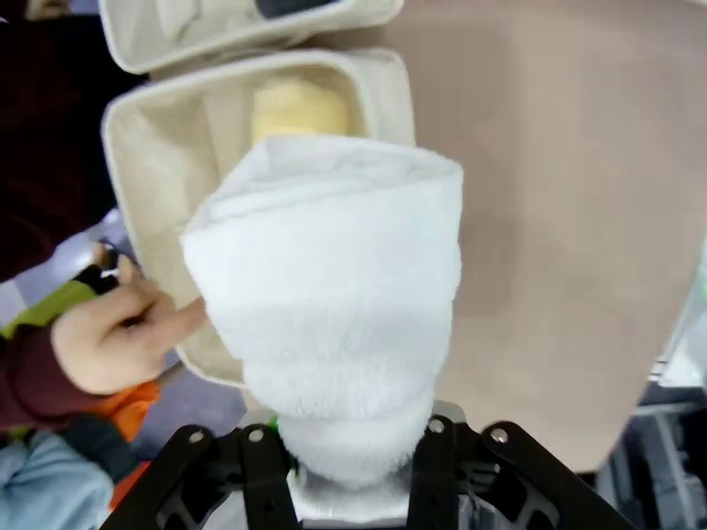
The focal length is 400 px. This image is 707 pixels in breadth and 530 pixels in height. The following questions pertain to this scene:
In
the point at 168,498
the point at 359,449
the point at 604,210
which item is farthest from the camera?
the point at 604,210

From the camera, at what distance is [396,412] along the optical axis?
0.100m

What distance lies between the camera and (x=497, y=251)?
38.4 cm

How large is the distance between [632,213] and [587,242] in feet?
0.187

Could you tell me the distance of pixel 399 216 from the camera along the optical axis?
0.086 m

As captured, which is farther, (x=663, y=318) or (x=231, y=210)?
(x=663, y=318)

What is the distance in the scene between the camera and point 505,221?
366mm

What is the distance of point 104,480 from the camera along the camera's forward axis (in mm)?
1156

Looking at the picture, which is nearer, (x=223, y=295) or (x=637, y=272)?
(x=223, y=295)

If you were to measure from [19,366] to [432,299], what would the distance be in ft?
1.080

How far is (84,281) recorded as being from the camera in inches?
60.61

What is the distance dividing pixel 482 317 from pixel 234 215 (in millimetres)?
389

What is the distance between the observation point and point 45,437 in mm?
1040

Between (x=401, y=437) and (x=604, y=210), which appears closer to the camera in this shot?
(x=401, y=437)

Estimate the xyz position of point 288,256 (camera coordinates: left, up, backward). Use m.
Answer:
(0.014, 0.003, -0.084)

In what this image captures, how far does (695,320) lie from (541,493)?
2.095 ft

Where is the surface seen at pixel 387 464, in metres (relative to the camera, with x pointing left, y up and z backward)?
(-0.010, -0.056, -0.106)

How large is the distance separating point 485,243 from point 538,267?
6.3 centimetres

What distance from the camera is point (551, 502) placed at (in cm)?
7.4

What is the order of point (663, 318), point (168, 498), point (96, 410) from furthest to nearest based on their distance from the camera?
point (96, 410)
point (663, 318)
point (168, 498)

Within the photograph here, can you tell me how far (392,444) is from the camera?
0.339 ft

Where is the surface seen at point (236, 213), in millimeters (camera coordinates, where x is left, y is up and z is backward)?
(25, 13, -84)

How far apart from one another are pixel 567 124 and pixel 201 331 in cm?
40.6
